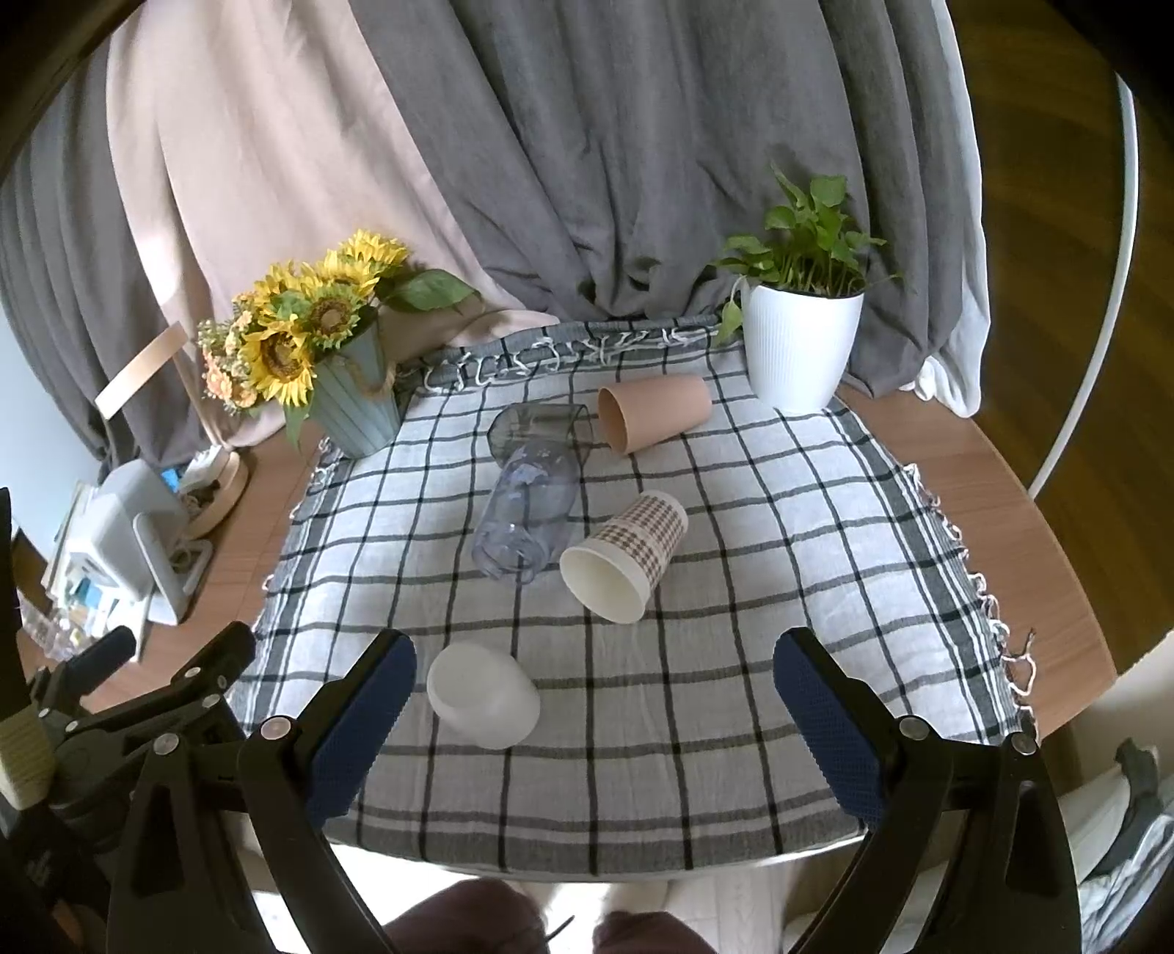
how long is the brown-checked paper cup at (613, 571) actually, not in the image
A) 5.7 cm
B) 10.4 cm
B
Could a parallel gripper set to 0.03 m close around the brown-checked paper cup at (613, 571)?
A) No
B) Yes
A
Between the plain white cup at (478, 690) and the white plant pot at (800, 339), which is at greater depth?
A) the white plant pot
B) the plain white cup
A
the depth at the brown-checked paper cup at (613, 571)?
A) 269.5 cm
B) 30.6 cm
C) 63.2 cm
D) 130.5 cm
B
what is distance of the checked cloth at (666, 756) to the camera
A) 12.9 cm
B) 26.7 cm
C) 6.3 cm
B
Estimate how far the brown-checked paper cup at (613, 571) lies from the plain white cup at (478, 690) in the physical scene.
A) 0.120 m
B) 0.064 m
A
